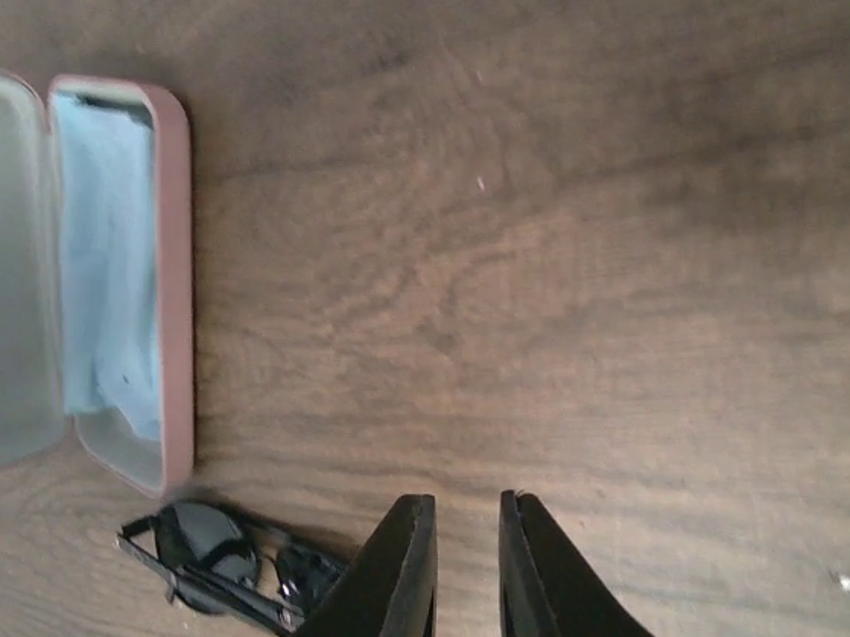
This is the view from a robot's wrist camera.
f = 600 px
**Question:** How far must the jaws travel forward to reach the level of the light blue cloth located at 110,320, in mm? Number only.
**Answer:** 147

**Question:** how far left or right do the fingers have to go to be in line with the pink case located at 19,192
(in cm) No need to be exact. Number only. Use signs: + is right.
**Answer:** -18

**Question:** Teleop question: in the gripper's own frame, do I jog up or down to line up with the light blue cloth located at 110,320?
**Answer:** down

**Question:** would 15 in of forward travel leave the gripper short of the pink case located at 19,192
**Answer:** No.

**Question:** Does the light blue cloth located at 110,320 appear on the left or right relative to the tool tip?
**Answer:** left

